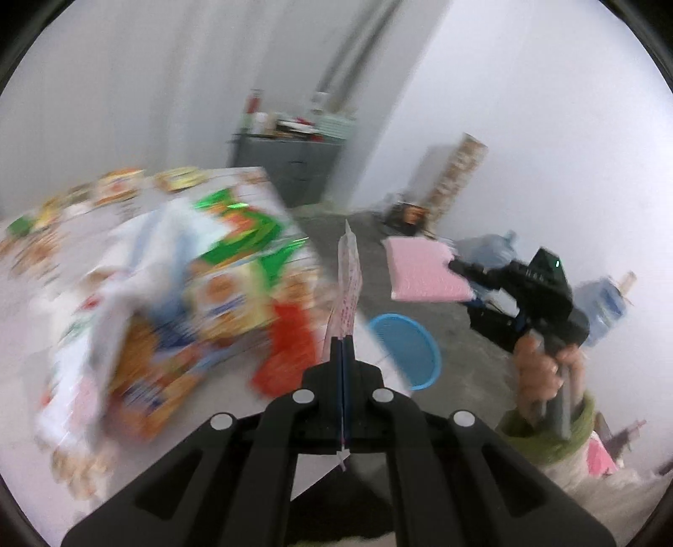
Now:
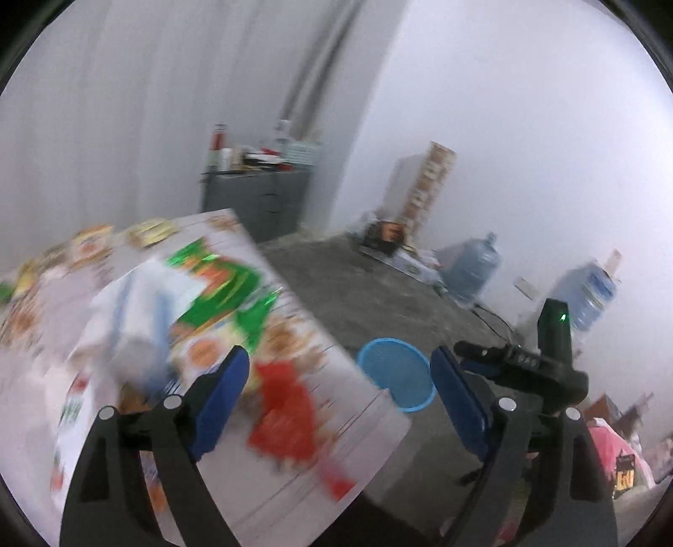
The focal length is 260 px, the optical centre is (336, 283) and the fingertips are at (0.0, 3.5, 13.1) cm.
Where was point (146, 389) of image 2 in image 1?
[156, 318]
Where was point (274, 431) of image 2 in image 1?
[277, 374]
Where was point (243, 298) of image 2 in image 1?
[265, 245]
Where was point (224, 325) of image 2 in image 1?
[243, 265]
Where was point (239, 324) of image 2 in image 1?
[258, 266]
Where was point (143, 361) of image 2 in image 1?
[158, 288]
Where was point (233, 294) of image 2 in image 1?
[255, 241]
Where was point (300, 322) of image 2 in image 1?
[318, 276]
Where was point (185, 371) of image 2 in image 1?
[199, 305]
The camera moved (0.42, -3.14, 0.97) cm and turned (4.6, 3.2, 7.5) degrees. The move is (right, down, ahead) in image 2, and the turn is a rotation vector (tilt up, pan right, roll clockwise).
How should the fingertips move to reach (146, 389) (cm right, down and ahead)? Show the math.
Same point in image 1: (156, 318)
Lens distortion: too large to triangulate
Depth by eye ≈ 20.7 cm
Right of the camera ≈ -20.5 cm
Down from the camera ≈ 11.3 cm
From the fingertips = (right, down, depth) − fingertips = (-20.5, 11.3, 20.7) − (0.0, 3.5, 13.1) = (-20.5, 7.8, 7.6) cm
Between the fingers? no
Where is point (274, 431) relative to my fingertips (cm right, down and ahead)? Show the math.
Same point in image 1: (277, 374)
Lens distortion: too large to triangulate
Depth by eye ≈ 23.9 cm
Right of the camera ≈ -6.6 cm
Down from the camera ≈ 15.7 cm
From the fingertips = (right, down, depth) − fingertips = (-6.6, 15.7, 23.9) − (0.0, 3.5, 13.1) = (-6.6, 12.2, 10.8) cm
Between the fingers? no
